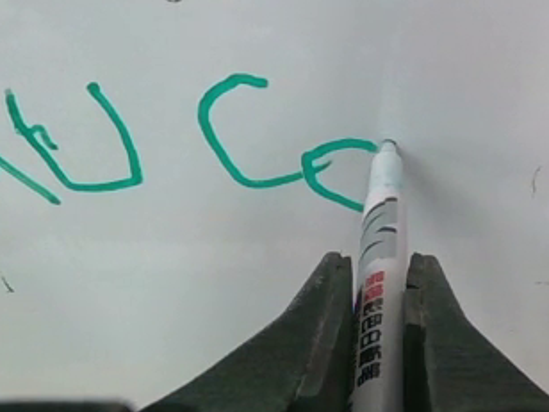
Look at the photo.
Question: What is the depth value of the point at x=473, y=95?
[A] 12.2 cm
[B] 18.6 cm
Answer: [B]

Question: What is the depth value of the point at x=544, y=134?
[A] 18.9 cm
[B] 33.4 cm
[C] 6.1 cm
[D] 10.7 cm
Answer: [A]

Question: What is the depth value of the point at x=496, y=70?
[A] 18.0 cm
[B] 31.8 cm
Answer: [A]

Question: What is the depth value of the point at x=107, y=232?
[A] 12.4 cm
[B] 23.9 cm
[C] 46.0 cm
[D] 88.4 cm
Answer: [B]

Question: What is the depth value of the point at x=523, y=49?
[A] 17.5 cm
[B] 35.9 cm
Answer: [A]

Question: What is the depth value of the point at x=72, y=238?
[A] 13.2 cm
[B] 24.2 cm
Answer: [B]

